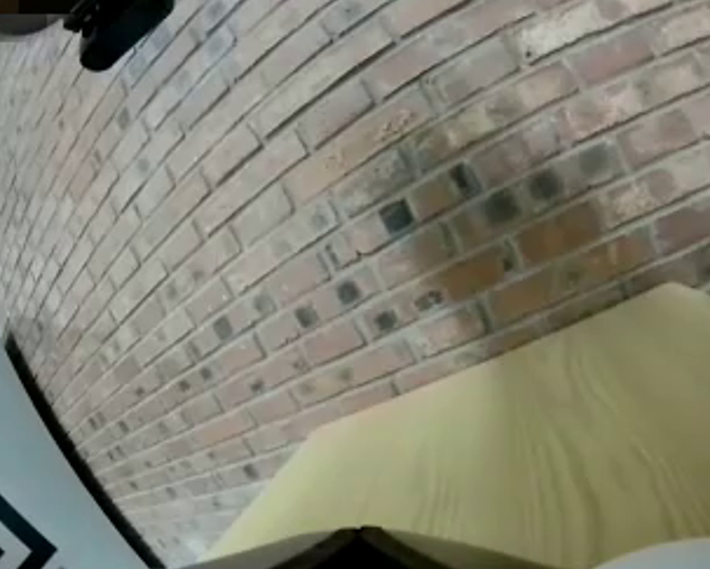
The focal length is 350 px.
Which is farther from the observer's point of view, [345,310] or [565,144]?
[345,310]

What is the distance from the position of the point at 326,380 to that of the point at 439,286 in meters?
0.250

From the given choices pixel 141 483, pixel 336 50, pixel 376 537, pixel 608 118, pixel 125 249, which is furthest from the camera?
pixel 141 483

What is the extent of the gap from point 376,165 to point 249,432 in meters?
0.560

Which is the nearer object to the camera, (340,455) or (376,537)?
(376,537)

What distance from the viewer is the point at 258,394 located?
25.30 inches

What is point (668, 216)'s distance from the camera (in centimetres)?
37.4

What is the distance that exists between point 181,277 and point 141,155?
25.5 centimetres

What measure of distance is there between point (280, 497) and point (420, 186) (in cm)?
45.6

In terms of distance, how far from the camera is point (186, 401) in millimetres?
719

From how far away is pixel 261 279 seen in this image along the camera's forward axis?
0.593 metres

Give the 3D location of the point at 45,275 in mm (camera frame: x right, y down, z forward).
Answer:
(-877, -61, 832)

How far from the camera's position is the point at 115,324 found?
0.752 m

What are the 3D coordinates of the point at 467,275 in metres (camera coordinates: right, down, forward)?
(0.156, -0.015, 0.482)

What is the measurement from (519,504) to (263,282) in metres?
0.502

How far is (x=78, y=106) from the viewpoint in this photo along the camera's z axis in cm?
67.3

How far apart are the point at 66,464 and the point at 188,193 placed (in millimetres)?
1074

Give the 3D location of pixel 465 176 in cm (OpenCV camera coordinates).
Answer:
(14.5, -14.6, 46.1)

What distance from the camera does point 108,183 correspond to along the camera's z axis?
0.676 m

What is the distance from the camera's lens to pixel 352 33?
1.543 feet

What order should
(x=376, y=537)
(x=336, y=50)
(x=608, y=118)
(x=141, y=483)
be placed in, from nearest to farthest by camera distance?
(x=376, y=537) < (x=608, y=118) < (x=336, y=50) < (x=141, y=483)

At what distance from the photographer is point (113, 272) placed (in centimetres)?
72.0

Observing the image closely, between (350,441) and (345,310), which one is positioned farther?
(345,310)
